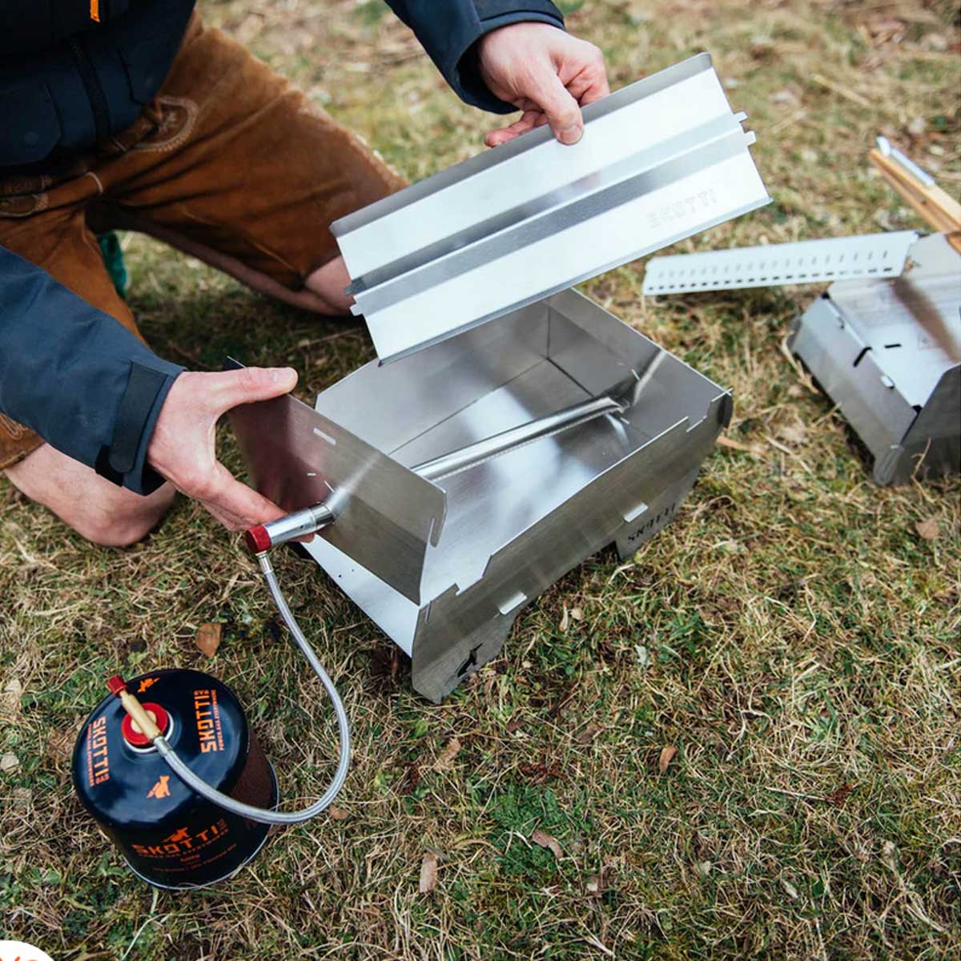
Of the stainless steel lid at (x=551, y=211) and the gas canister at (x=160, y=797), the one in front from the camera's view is the gas canister.
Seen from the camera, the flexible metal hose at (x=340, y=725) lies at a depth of 853 mm.
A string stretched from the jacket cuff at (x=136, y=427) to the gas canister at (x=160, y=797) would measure 244 mm.
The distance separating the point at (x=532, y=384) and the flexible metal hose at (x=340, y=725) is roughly 424 mm.
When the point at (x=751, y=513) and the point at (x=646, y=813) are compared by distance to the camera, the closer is the point at (x=646, y=813).
